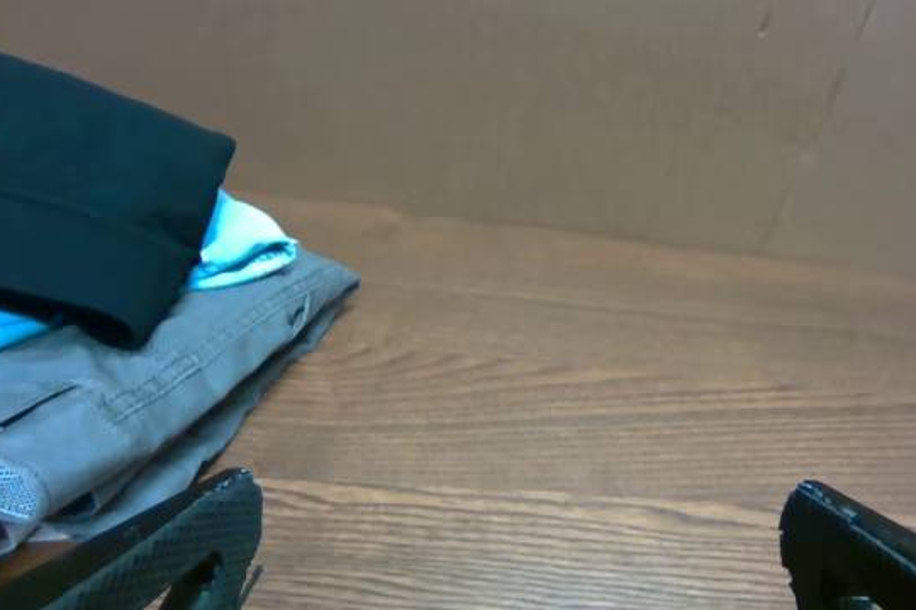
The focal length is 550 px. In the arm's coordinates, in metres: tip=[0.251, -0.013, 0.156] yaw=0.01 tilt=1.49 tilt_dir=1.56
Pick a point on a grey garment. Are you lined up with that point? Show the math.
Grey garment: pixel (89, 404)
Where the gripper would land if lowered vertically: below the picture
Error right in the picture: about -0.157 m
Error up in the picture: about 0.100 m
Picture right, in the arm's axes = (cos(yaw), sin(yaw)) = (cos(0.01), sin(0.01)) = (1.000, 0.010)
Picture up, in the arm's axes = (-sin(yaw), cos(yaw)) = (-0.010, 1.000)
Move = error right * picture right + error up * picture up = -0.157 * (1.000, 0.010) + 0.100 * (-0.010, 1.000) = (-0.158, 0.098) m
New position = tip + move = (0.251, -0.013) + (-0.158, 0.098) = (0.093, 0.085) m
Distance to move = sqrt((-0.158)^2 + 0.098^2) = 0.186 m
Lined up (within 0.02 m)? 0.186 >= 0.02, so no
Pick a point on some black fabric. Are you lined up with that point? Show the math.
Black fabric: pixel (104, 171)
Where the gripper would land if lowered vertically: below the picture
Error right in the picture: about -0.214 m
Error up in the picture: about 0.214 m
Picture right, in the arm's axes = (cos(yaw), sin(yaw)) = (cos(0.01), sin(0.01)) = (1.000, 0.010)
Picture up, in the arm's axes = (-sin(yaw), cos(yaw)) = (-0.010, 1.000)
Move = error right * picture right + error up * picture up = -0.214 * (1.000, 0.010) + 0.214 * (-0.010, 1.000) = (-0.216, 0.212) m
New position = tip + move = (0.251, -0.013) + (-0.216, 0.212) = (0.035, 0.199) m
Distance to move = sqrt((-0.216)^2 + 0.212^2) = 0.303 m
Lined up (within 0.02 m)? 0.303 >= 0.02, so no
